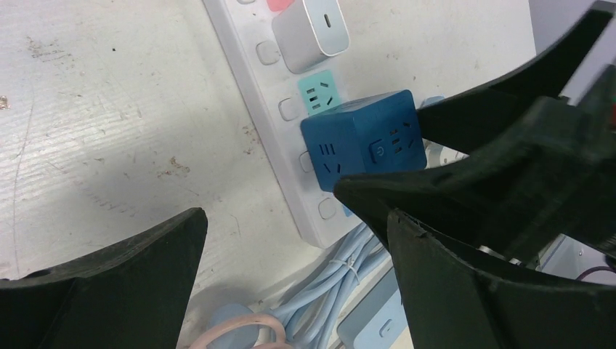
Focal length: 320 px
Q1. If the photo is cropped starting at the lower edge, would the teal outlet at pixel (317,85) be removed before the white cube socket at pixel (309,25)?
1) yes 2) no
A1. 1

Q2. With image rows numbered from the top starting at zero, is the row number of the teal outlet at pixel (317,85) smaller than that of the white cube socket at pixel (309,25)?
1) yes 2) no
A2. 2

